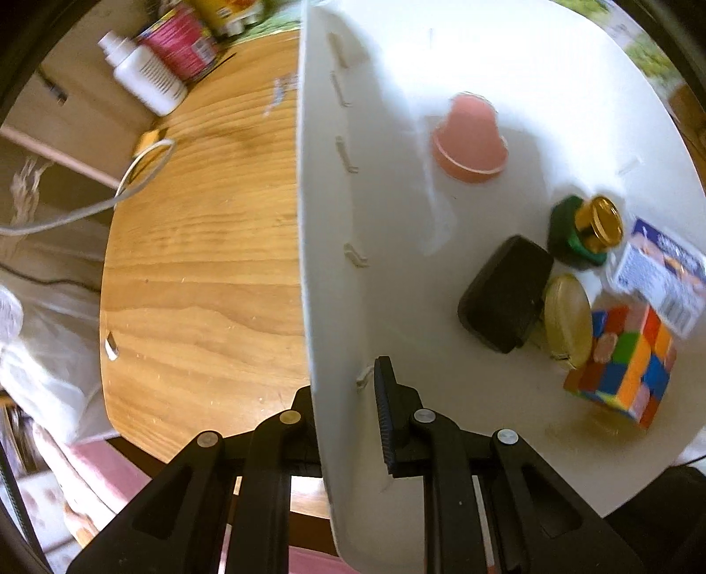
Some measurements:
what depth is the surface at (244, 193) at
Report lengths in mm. 172 mm
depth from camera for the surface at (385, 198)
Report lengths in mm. 152 mm
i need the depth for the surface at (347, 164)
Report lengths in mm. 146 mm
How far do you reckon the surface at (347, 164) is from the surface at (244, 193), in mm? 78 mm
